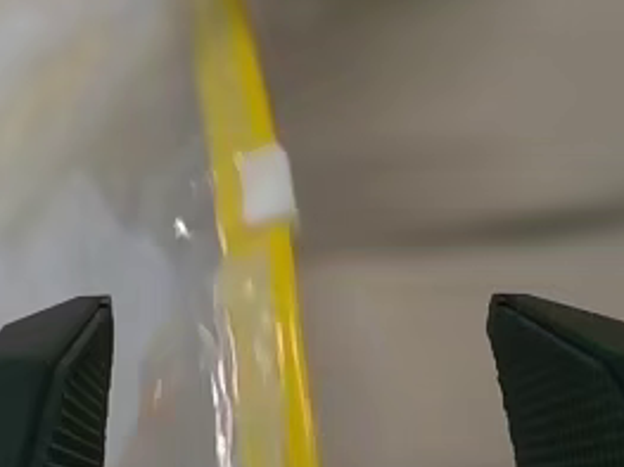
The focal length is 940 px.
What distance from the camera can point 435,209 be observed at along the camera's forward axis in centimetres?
14.3

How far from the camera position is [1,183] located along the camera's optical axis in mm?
217

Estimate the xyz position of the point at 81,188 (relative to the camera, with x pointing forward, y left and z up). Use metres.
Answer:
(0.193, 0.048, 0.009)

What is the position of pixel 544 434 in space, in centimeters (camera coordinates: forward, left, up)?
(9.0, -2.2, -1.9)

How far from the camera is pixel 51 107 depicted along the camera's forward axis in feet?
0.720

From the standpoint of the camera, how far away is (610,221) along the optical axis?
126mm

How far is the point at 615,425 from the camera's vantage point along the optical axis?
7.5cm

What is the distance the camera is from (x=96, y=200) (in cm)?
18.7

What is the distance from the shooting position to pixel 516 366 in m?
0.099

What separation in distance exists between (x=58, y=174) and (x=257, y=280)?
8.5 centimetres

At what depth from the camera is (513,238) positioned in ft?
0.436

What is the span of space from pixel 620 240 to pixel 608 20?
38 mm

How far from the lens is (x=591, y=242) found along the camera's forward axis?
126mm

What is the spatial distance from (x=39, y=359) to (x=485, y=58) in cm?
9.9

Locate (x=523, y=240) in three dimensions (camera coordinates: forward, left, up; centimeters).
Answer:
(13.2, -2.9, -0.1)
